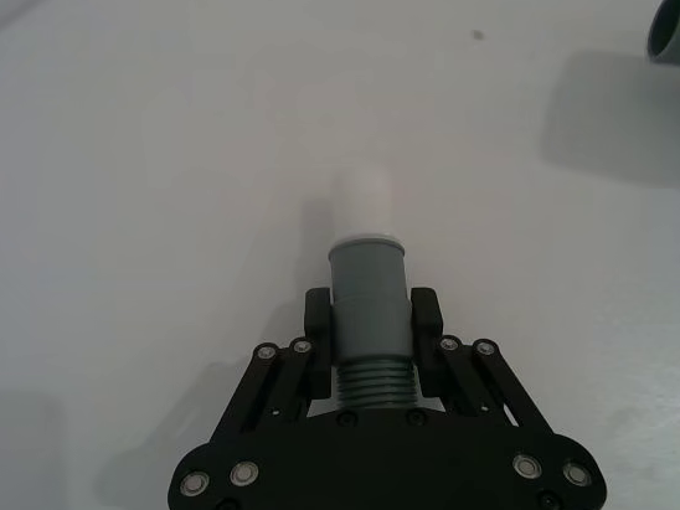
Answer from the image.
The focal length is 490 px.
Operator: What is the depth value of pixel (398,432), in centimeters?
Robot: 10.3 centimeters
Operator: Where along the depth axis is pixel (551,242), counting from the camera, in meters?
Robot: 0.174 meters
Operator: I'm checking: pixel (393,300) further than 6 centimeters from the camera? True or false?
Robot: True
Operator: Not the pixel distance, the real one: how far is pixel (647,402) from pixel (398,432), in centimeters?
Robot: 10.1 centimeters
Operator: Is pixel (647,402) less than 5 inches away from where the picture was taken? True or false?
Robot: False
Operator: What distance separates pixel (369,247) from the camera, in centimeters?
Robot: 15.3 centimeters
